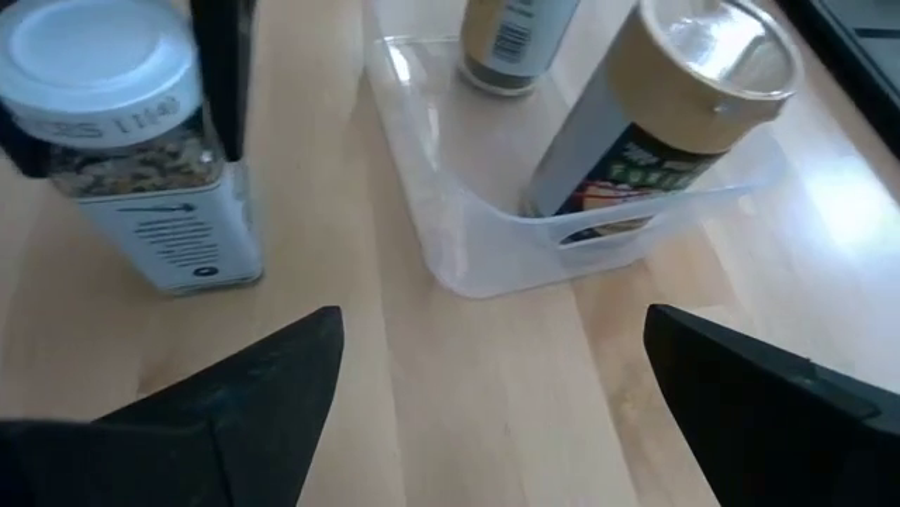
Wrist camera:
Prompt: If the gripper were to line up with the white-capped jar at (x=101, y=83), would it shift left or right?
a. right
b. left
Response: b

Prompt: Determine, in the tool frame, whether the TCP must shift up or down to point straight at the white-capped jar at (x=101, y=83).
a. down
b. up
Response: b

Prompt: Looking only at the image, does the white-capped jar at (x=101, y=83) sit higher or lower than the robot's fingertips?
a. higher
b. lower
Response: a

